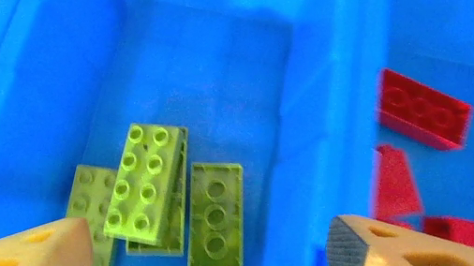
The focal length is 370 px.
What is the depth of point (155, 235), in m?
0.20
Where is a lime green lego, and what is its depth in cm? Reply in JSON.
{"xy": [215, 182], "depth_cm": 23.0}
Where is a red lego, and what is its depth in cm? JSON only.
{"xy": [416, 110], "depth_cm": 24.3}
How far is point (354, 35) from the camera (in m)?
0.16
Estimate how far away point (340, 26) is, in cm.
16.0
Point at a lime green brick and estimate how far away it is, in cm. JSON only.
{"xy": [93, 185], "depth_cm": 22.9}
